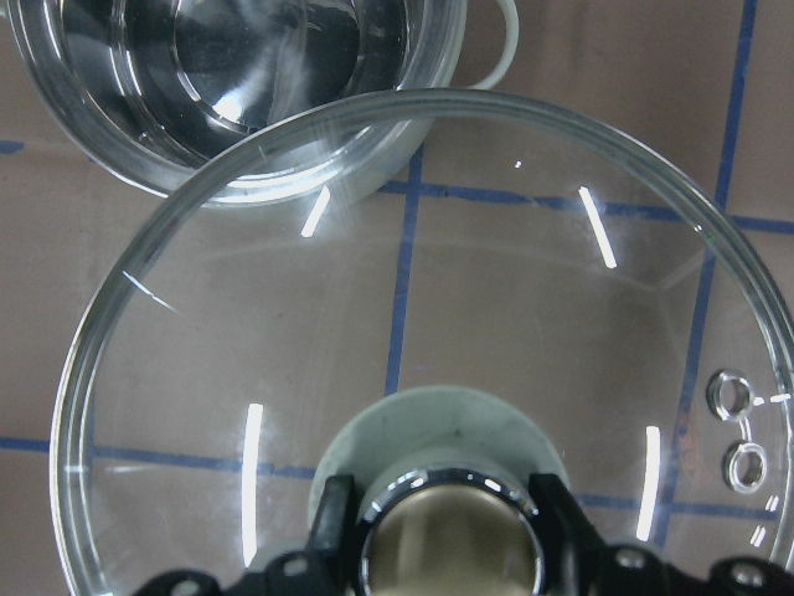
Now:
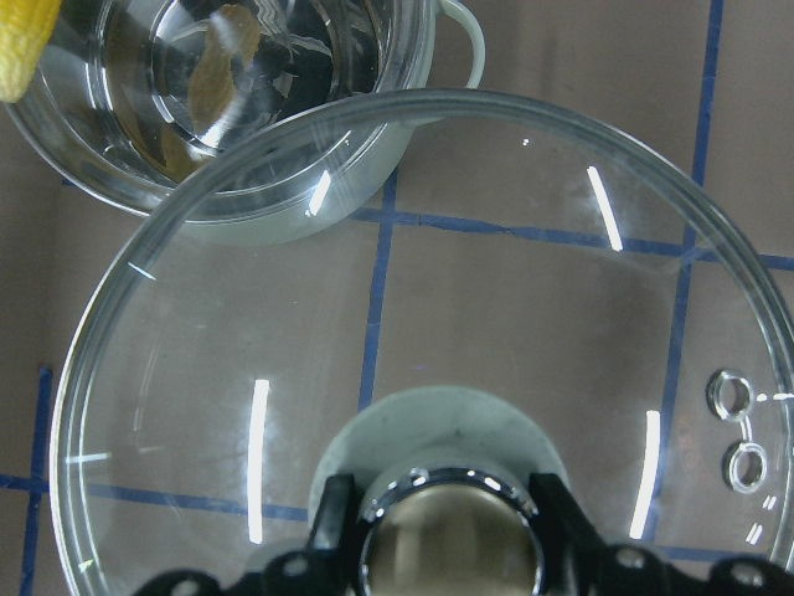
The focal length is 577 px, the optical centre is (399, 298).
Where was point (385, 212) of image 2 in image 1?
[411, 185]
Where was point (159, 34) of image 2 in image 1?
[180, 7]
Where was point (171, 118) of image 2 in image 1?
[198, 96]
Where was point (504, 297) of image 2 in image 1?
[530, 268]
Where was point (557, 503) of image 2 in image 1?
on the gripper
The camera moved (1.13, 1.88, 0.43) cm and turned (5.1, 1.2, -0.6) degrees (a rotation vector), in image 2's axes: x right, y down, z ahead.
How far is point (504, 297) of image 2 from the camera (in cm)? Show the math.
Match in image 1: (530, 268)
Lens distortion: small
With the camera's turn undone = (530, 268) rotated by (-5.1, -1.2, 0.6) degrees = (517, 321)
Shift in y = 321 − 297 = 24 px
Pixels from centre = 321 − 298 = 23 px
Depth = (focal length × move down − pixels from centre × move ahead) / shift = (577 × 1.88 − 23 × 0.43) / 24 = (1084.76 − 9.89) / 24 = 1074.87 / 24 = 44.8 cm
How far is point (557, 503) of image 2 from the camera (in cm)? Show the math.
Match in image 1: it moves with the camera, so can't triangulate
Depth ≈ 13.6 cm
